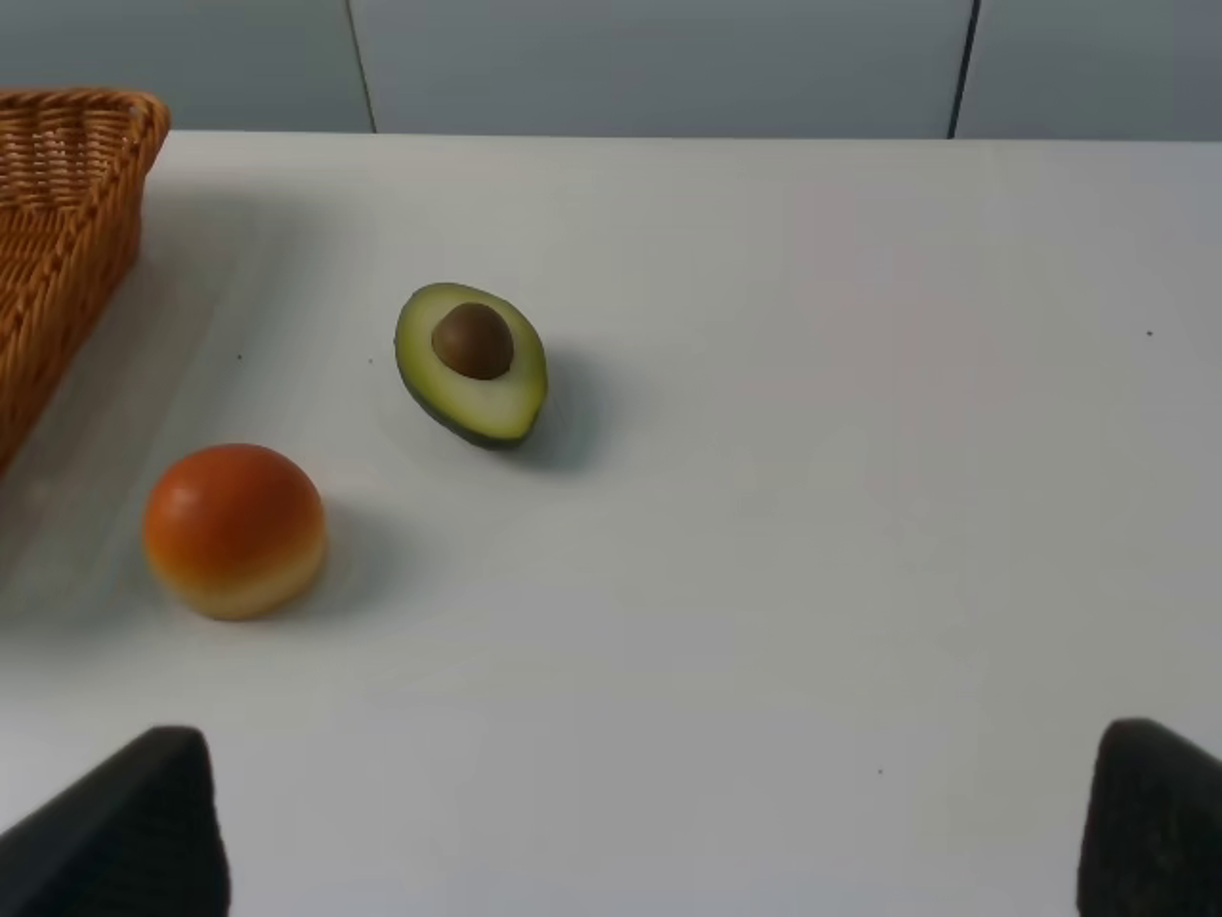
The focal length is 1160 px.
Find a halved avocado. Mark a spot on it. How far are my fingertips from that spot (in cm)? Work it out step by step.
Where the fingertips would meet: at (639, 749), depth ≈ 12.0 cm
Halved avocado: at (470, 362), depth ≈ 44.4 cm
Ahead = object depth - fingertip depth = 44.4 - 12.0 = 32.4 cm
Right of the fingertips ≈ -5.8 cm
Down from the fingertips ≈ -6.7 cm
Total distance = √(ahead² + right² + down²) = √(32.4² + (-5.8)² + (-6.7)²) = 33.6 cm
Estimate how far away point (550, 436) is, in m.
0.473
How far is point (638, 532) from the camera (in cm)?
43.9
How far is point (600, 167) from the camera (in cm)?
60.4
